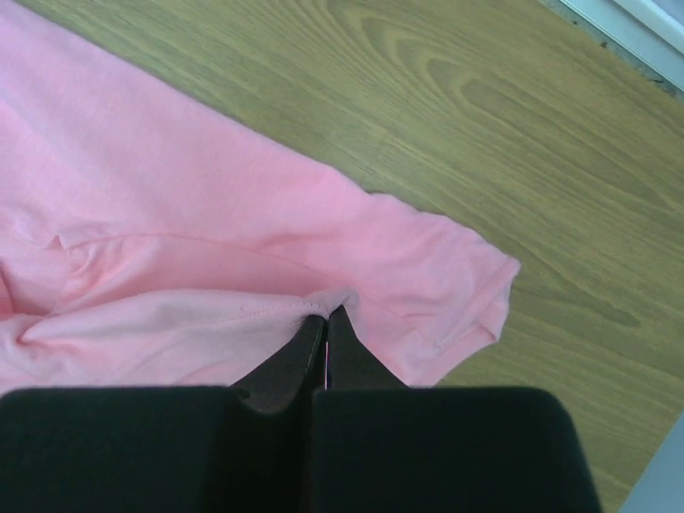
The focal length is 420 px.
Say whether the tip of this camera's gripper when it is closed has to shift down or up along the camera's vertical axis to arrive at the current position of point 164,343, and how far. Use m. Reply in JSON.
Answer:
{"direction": "down", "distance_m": 0.027}

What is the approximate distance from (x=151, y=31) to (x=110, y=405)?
23.1 centimetres

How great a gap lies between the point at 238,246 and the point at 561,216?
19.7 cm

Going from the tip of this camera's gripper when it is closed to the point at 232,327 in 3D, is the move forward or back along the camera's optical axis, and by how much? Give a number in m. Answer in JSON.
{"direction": "forward", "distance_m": 0.073}

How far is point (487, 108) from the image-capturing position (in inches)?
9.57

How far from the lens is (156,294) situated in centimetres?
22.3

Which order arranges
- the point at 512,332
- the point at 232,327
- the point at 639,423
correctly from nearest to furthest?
the point at 232,327
the point at 512,332
the point at 639,423

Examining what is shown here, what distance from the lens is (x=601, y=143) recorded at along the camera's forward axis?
0.846ft

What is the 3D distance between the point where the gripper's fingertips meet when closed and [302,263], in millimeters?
97

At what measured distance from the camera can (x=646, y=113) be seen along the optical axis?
10.18 inches

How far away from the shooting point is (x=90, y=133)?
0.690 feet

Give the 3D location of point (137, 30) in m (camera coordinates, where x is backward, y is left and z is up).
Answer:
(-0.209, 0.104, 0.115)

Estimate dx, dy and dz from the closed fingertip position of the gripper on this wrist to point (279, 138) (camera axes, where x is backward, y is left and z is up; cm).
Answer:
(-8.0, 3.0, 8.5)

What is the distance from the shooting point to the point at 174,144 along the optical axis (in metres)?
0.220

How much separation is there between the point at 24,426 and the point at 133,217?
0.214m

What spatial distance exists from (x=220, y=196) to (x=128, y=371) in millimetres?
112

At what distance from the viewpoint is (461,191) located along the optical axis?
250 millimetres

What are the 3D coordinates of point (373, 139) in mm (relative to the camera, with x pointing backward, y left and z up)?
(-237, -16, 67)

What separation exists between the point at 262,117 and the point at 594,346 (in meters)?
0.259

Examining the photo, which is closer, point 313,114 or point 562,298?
point 313,114

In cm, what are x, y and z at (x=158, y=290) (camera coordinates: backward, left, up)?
(-23.3, 10.3, -1.7)

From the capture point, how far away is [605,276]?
10.83 inches

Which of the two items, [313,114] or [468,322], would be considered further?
[468,322]

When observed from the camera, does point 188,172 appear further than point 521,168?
No

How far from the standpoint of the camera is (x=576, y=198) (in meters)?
0.262

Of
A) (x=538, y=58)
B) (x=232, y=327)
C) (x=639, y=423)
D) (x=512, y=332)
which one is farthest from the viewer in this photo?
(x=639, y=423)

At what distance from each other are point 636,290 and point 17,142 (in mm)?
373
